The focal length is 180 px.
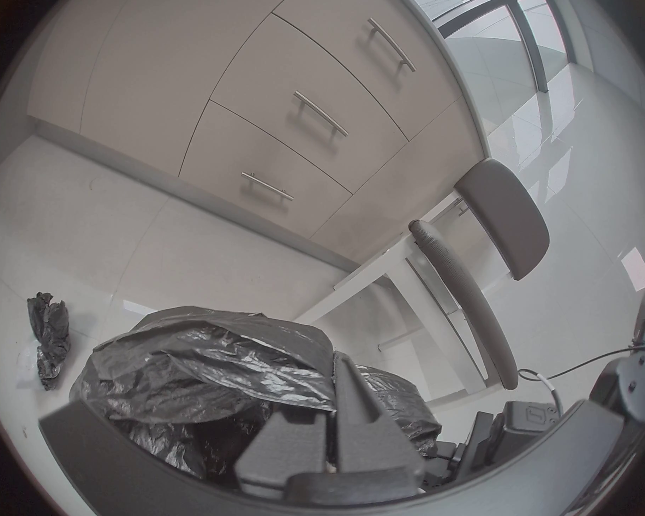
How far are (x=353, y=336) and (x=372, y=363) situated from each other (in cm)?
14.2

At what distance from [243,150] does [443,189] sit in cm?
65.1

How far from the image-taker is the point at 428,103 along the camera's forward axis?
0.331 meters

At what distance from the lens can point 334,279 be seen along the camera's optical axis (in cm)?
81.7

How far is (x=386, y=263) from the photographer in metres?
0.277

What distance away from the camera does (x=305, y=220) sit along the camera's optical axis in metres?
0.585

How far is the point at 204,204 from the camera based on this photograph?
0.528 metres

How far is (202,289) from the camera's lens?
40.1 cm

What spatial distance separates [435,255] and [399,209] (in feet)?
1.424

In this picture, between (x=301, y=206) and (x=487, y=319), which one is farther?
(x=301, y=206)

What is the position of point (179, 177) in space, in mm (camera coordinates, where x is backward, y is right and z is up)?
(-392, -386, 215)

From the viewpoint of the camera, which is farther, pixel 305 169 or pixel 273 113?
pixel 305 169

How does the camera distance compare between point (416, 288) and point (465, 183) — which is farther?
point (465, 183)

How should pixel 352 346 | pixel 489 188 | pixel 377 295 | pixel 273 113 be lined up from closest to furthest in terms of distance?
pixel 273 113, pixel 489 188, pixel 352 346, pixel 377 295

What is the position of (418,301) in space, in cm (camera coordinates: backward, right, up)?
(-26.5, 15.4, -7.0)

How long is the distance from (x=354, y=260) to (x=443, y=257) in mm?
570

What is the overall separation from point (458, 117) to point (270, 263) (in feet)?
2.437

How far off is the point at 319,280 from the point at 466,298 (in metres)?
0.574

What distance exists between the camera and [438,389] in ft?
2.445

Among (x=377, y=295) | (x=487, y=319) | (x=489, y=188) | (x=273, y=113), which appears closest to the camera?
(x=487, y=319)

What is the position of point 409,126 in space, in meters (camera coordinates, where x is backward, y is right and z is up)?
(-0.382, 0.225, 0.345)

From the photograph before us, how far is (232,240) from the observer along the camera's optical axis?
556 millimetres

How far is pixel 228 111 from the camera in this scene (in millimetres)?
308
